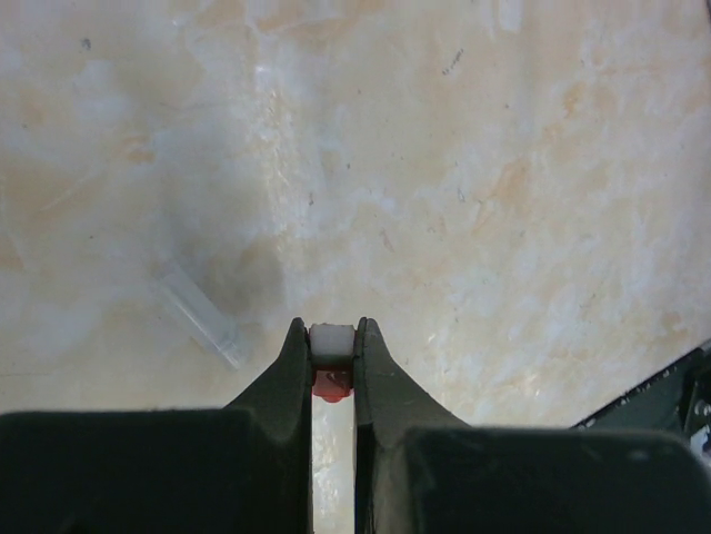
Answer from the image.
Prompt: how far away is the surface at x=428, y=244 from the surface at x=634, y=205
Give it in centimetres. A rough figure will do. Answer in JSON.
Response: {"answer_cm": 15}

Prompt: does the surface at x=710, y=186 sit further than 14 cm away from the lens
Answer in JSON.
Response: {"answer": true}

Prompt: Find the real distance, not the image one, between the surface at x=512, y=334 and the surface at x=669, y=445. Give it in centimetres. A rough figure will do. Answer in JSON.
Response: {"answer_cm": 22}

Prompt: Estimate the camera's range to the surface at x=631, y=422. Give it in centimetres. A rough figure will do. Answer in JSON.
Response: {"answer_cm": 36}

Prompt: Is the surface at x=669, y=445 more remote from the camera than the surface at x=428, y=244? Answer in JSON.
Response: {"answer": false}

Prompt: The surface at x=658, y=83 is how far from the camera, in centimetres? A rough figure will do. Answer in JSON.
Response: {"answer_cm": 25}

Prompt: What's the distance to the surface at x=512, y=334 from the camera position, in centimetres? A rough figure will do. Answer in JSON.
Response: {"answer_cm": 25}

